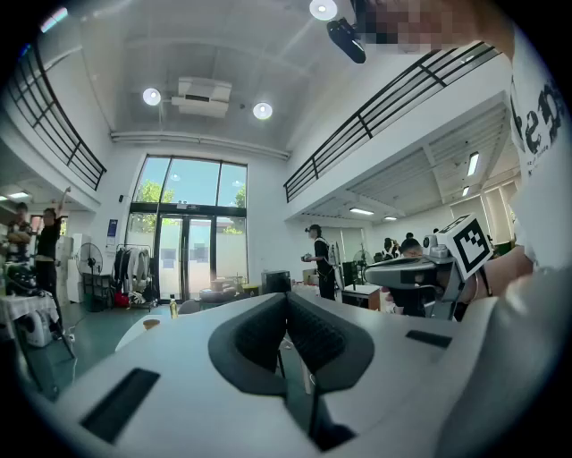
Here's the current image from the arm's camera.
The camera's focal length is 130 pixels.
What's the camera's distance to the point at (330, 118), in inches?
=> 142.6
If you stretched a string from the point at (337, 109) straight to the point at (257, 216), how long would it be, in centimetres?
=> 465.9
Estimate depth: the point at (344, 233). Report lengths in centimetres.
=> 721.0
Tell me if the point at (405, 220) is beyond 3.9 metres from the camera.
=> Yes.
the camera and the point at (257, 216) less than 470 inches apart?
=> Yes.
